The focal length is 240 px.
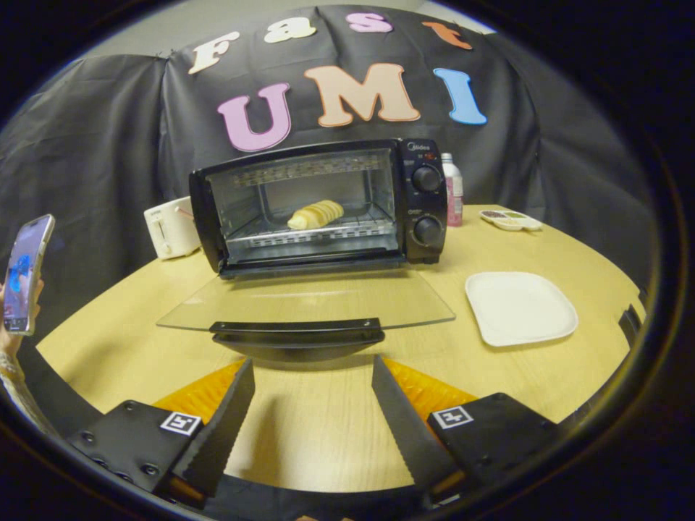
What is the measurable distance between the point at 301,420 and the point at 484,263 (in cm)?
37.2

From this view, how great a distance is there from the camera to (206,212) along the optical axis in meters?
0.28

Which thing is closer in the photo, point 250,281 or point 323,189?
point 250,281

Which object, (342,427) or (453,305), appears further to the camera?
(453,305)

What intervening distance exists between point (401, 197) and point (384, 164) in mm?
74

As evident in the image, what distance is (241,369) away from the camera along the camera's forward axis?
0.12m

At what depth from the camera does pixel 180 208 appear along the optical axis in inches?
18.33

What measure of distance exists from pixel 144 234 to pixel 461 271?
3.649 feet

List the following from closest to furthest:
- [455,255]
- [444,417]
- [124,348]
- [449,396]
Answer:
[444,417] → [449,396] → [124,348] → [455,255]

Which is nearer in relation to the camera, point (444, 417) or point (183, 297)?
point (444, 417)

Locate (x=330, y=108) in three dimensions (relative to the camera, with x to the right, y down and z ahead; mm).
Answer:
(-33, -580, 633)

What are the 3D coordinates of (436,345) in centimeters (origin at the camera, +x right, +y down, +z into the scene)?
(8.8, 9.1, 20.3)

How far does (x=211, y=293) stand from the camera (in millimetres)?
313

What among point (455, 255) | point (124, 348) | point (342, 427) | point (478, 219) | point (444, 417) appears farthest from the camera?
point (478, 219)

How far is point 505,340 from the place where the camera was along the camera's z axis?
0.18 m

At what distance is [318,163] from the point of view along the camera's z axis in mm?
316

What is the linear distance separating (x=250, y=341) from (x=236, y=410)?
3.17 inches

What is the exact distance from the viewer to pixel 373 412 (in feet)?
0.46

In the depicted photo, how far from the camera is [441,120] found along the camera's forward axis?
2.073 feet

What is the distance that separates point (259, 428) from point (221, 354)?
0.348ft

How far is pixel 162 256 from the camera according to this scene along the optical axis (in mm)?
491

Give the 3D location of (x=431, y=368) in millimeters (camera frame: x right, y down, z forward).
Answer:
(77, 105, 177)

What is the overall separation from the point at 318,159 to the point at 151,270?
0.50 metres
